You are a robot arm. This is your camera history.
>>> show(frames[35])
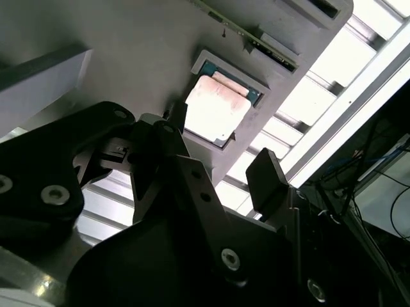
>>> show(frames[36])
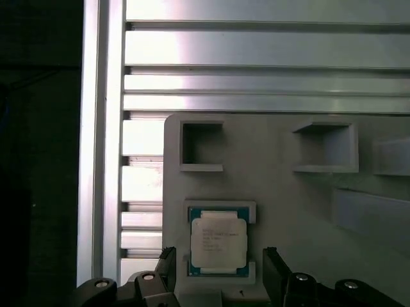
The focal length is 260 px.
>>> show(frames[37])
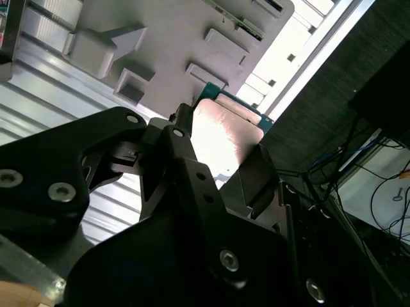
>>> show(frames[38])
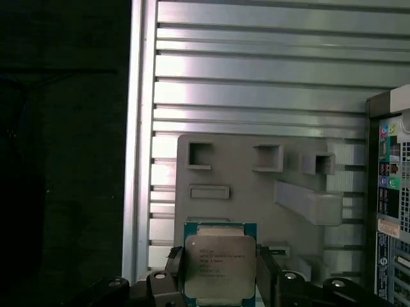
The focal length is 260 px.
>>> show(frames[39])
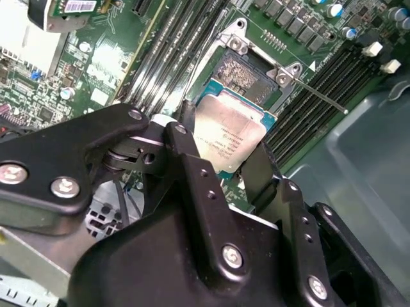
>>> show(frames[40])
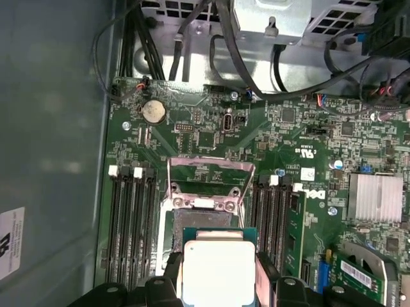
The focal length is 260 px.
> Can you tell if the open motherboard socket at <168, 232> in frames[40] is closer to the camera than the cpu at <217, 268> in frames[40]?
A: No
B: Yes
A: No
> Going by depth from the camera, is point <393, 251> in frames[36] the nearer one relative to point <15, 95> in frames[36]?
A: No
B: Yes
B: Yes
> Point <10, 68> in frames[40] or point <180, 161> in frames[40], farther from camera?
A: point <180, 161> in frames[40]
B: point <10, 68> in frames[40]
A: point <180, 161> in frames[40]
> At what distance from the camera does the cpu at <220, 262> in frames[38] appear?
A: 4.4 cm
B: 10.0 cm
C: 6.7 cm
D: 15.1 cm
D: 15.1 cm
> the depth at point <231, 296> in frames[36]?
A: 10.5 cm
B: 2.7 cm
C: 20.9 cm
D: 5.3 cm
C: 20.9 cm
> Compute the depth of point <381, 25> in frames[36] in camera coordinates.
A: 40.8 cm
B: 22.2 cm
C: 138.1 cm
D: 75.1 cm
B: 22.2 cm
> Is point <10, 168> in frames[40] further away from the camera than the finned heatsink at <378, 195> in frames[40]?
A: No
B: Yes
A: No
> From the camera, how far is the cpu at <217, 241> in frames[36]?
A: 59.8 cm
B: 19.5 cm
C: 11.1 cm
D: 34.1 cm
B: 19.5 cm
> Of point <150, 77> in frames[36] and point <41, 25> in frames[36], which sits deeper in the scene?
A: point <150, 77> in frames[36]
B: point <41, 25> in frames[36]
B: point <41, 25> in frames[36]
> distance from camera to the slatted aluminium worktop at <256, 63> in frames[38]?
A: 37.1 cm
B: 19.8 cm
A: 37.1 cm
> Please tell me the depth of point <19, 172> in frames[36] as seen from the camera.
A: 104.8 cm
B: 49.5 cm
A: 104.8 cm
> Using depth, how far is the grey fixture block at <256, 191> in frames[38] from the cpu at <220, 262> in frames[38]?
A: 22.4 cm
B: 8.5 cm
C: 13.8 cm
A: 22.4 cm
